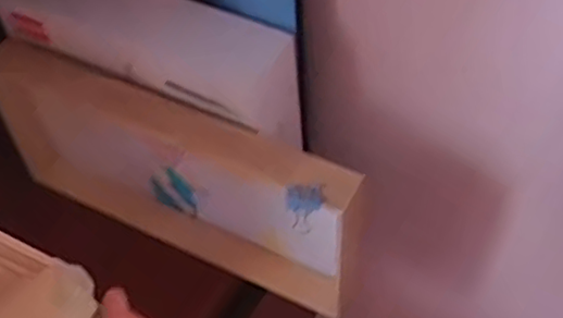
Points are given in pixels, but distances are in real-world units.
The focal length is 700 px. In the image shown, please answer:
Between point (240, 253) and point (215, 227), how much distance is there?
1.54 inches

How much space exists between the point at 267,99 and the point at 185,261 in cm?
21.8

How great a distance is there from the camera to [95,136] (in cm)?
69.8

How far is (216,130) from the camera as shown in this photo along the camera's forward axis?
22.81 inches

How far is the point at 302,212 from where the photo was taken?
515 mm

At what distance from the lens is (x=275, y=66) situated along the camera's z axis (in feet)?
1.974

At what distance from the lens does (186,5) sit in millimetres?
612

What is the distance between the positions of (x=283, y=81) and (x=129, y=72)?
0.442 feet

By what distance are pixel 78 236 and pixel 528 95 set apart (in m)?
0.487

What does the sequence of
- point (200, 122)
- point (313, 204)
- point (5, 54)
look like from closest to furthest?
1. point (313, 204)
2. point (200, 122)
3. point (5, 54)

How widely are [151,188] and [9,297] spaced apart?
0.399 meters

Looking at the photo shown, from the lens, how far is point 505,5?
42.3 cm

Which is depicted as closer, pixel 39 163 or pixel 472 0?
pixel 472 0

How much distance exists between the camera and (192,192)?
68.5cm

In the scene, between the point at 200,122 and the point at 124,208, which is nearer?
the point at 200,122

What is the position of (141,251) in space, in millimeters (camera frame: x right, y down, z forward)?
(-147, 97, 739)

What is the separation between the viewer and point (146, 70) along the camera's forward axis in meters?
0.612

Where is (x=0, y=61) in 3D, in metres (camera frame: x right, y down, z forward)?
(-0.270, -0.093, 0.676)

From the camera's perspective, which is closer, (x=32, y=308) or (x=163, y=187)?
(x=32, y=308)

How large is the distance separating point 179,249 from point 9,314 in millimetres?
399

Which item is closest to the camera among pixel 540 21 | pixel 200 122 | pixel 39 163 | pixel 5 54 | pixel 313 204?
pixel 540 21

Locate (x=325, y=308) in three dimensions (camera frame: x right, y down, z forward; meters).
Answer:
(0.041, 0.140, 0.654)

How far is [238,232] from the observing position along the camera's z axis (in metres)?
0.696
